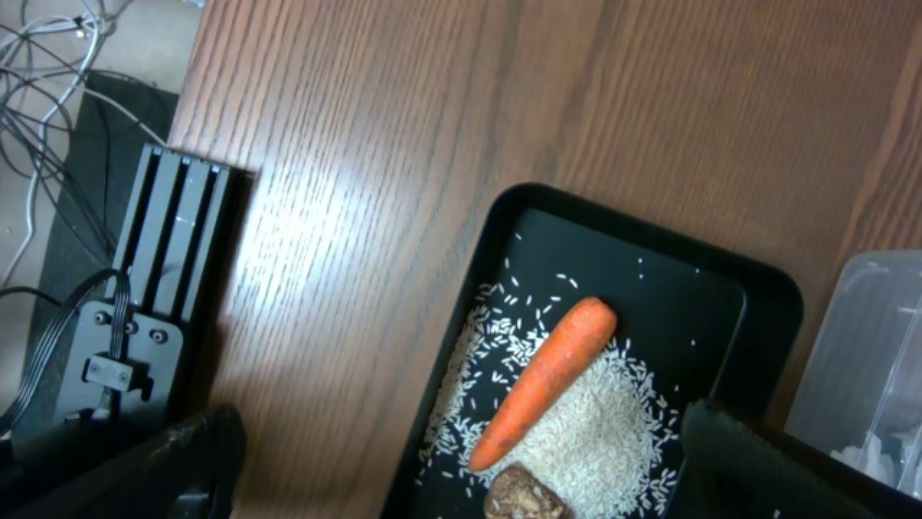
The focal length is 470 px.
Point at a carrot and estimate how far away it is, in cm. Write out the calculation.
Position in the image: (571, 348)
Endpoints: (473, 470), (605, 305)
Span in pixels = √((605 - 473)² + (470 - 305)²) = 211 px
True span ≈ 13.5 cm
Distance = focal length · true span / span in pixels = 470 · 13.5 / 211 = 30.1 cm
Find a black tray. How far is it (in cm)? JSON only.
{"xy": [709, 307], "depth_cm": 29.8}
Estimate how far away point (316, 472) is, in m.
0.317
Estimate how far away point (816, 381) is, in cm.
29.0
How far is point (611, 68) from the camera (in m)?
0.295
